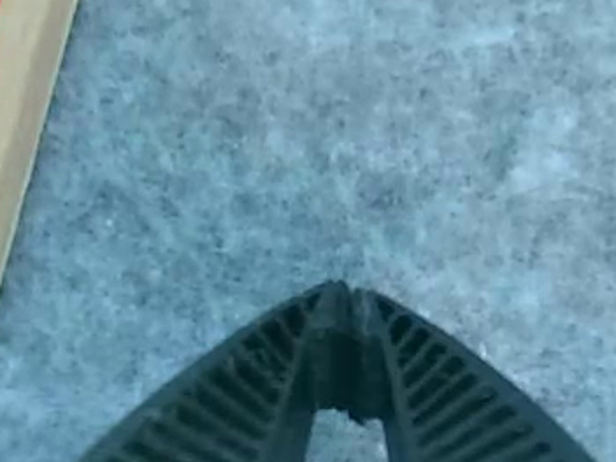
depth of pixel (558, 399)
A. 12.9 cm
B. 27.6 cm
A.
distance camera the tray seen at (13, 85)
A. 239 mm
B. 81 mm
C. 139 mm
C.
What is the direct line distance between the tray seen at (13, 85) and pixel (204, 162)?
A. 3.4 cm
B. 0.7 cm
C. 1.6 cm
A.
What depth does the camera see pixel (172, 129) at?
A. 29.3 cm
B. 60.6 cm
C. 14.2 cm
C.
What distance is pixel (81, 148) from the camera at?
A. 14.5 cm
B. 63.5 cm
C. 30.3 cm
A.
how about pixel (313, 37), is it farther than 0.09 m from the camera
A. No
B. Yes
B.
